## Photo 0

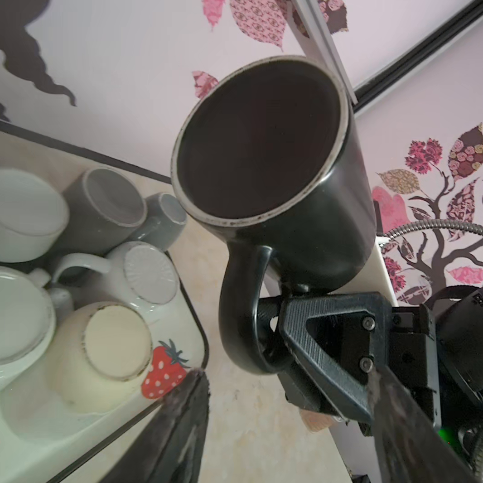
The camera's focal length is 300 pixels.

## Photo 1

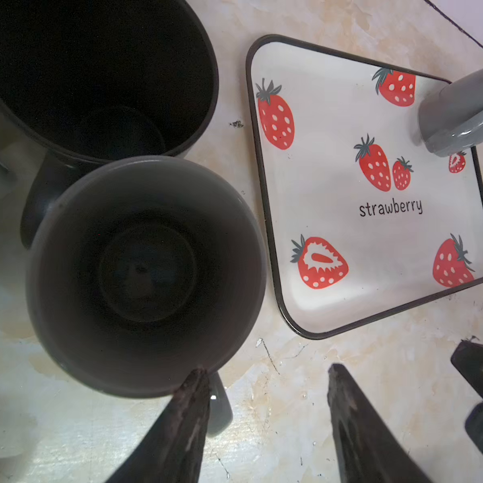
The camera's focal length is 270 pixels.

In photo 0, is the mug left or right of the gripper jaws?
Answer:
left
